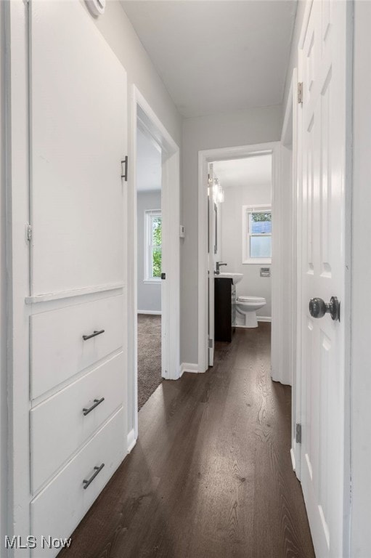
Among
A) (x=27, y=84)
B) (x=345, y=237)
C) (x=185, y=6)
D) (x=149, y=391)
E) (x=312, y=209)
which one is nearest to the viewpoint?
(x=345, y=237)

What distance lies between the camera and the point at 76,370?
108 cm

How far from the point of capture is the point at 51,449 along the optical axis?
3.06 feet

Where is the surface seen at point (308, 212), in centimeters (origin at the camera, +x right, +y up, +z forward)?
(51, 28, 114)

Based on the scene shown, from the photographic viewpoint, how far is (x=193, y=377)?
256cm

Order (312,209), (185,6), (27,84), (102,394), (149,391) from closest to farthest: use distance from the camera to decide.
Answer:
(27,84), (312,209), (102,394), (185,6), (149,391)

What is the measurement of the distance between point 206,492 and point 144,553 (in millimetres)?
359

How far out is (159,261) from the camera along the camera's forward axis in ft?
19.1

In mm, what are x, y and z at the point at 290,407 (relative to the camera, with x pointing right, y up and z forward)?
(772, -940, 2014)

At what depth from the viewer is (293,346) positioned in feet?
5.01

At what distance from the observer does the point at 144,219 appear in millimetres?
5816

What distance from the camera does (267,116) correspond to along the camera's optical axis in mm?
2482

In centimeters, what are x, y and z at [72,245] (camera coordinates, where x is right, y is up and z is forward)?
(-43, 13, 105)

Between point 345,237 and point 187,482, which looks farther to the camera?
point 187,482

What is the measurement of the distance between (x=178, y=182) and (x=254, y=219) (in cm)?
300

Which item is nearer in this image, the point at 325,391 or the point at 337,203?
the point at 337,203

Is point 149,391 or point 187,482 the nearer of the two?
point 187,482

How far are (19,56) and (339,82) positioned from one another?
0.88 meters

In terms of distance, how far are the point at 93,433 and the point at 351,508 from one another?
38.4 inches

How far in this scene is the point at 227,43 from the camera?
1.81 metres

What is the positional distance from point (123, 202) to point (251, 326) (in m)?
3.60

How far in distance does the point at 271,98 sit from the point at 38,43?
2090mm

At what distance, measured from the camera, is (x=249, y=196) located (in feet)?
16.8
